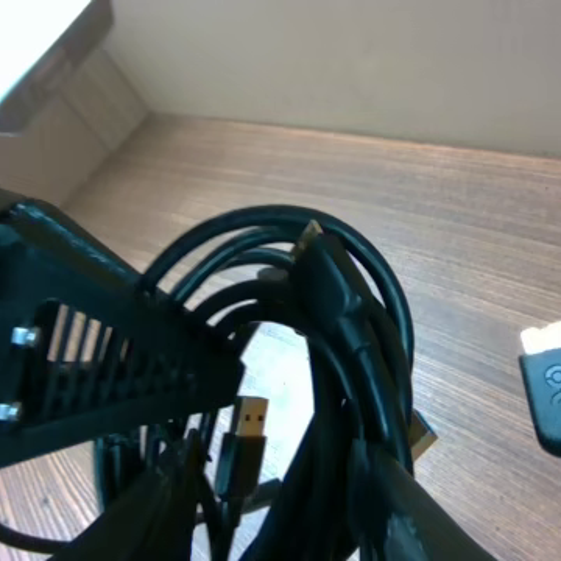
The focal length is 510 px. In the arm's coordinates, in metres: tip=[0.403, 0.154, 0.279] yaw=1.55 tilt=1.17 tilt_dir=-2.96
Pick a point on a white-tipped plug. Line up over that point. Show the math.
White-tipped plug: at (560, 387)
Where the gripper would land: (315, 494)
Offset right in the image ≈ 0.054 m
Offset up in the image ≈ 0.015 m
Image right, in the arm's axes = (cos(yaw), sin(yaw)) = (cos(1.55), sin(1.55)) = (0.021, 1.000)
Image up, in the arm's axes = (-sin(yaw), cos(yaw)) = (-1.000, 0.021)
Move = offset right × image right + offset up × image up = 0.054 × (0.021, 1.000) + 0.015 × (-1.000, 0.021) = (-0.014, 0.054) m
Target = tip + move = (0.403, 0.154) + (-0.014, 0.054) = (0.389, 0.208) m
Distance to move = √((-0.014)² + 0.054²) = 0.056 m
Already lined up (within 0.02 m)? 0.056 ≥ 0.02, so no
